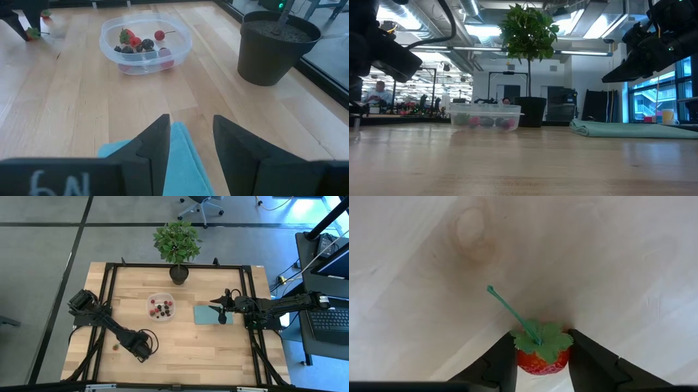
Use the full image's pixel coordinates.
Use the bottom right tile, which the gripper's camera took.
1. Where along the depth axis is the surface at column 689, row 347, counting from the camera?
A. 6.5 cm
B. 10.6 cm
B
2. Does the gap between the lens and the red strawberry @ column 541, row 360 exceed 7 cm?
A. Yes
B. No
A
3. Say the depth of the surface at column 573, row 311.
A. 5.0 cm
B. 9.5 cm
B
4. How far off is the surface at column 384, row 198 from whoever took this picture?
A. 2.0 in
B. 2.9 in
B
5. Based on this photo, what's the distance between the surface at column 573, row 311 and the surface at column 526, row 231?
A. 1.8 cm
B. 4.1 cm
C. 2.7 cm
B
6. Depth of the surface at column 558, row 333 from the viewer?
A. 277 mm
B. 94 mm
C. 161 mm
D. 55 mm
B
